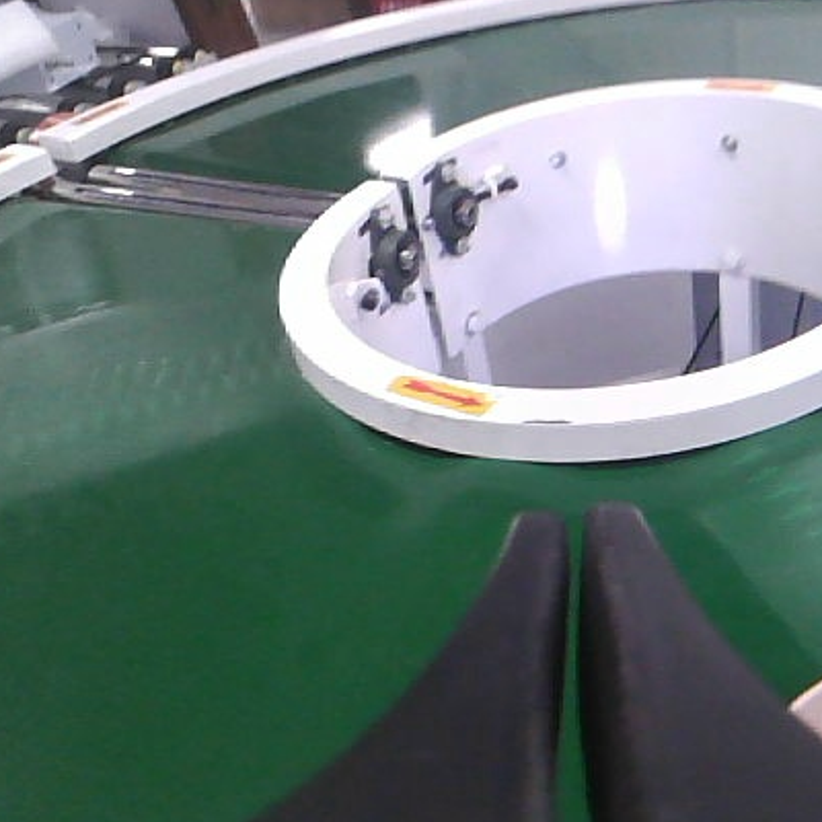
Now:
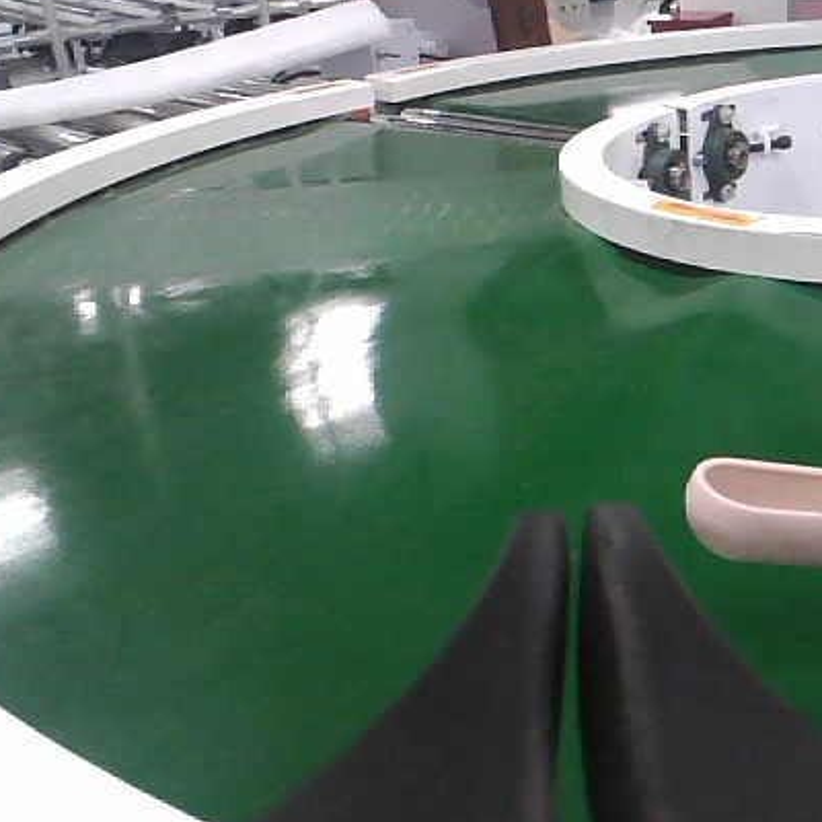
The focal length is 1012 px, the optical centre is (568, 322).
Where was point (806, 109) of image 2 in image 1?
[527, 146]
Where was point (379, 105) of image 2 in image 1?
[60, 169]
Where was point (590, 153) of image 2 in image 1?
[313, 274]
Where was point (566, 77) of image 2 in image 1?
[270, 88]
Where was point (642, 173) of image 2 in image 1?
[372, 265]
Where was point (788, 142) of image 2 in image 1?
[514, 183]
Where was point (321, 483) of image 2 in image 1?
out of view
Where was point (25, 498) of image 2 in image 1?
out of view
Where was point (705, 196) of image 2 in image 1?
[441, 253]
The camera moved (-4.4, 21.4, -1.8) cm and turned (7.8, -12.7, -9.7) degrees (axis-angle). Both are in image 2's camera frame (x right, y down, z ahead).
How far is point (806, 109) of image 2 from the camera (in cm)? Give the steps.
In image 1: (527, 146)
Lens distortion: small
Without the rotation = (527, 146) rotated by (-7.8, 12.7, 9.7) degrees = (771, 298)
Parallax in y = 298 - 109 = 189 px
Pixels from centre = 298 - 322 = -24 px
Depth = (focal length * move down - pixels from centre * move ahead) / parallax = (1012 * 21.4 - (-24) * (-1.8)) / 189 = (21656.8 - 43.2) / 189 = 21613.6 / 189 = 114.4 cm
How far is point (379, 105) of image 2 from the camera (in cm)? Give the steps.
In image 1: (60, 169)
Lens distortion: small
Without the rotation = (60, 169) rotated by (-7.8, 12.7, 9.7) degrees = (339, 256)
Parallax in y = 256 - 105 = 151 px
Pixels from centre = 256 - 322 = -66 px
Depth = (focal length * move down - pixels from centre * move ahead) / parallax = (1012 * 21.4 - (-66) * (-1.8)) / 151 = (21656.8 - 118.8) / 151 = 21538 / 151 = 142.6 cm
